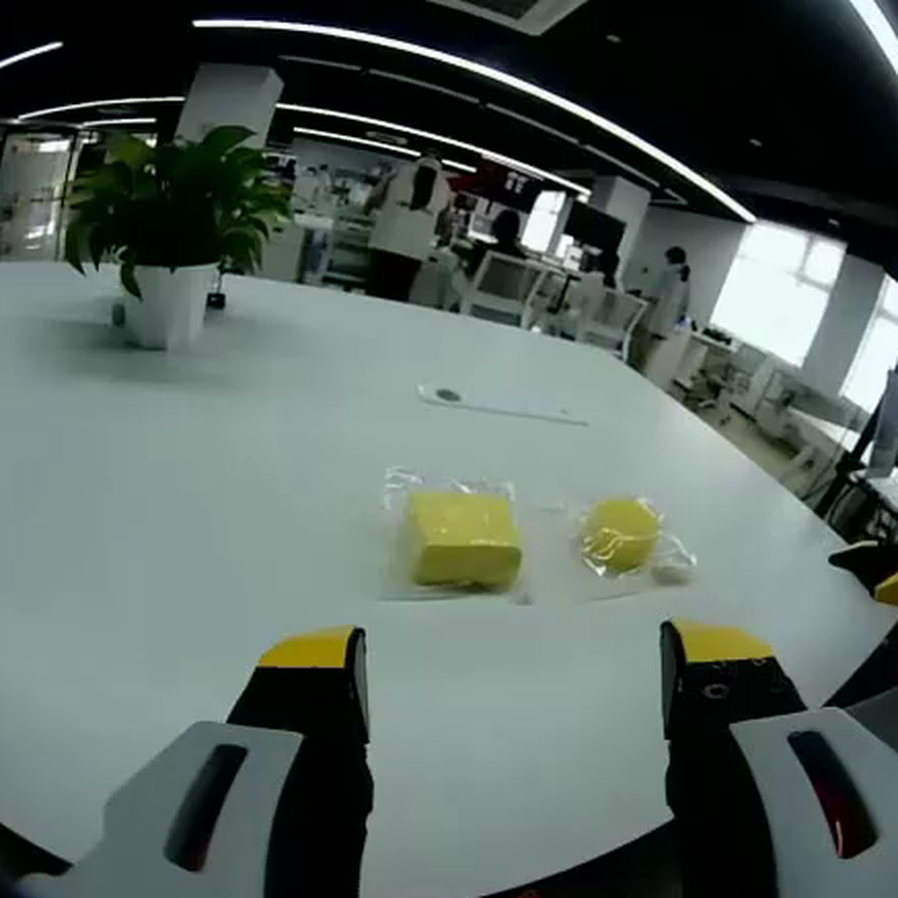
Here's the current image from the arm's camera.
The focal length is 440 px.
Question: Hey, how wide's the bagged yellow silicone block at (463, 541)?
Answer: 90 mm

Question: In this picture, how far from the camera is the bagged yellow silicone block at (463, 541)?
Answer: 327 mm

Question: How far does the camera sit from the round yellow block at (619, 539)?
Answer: 413 mm

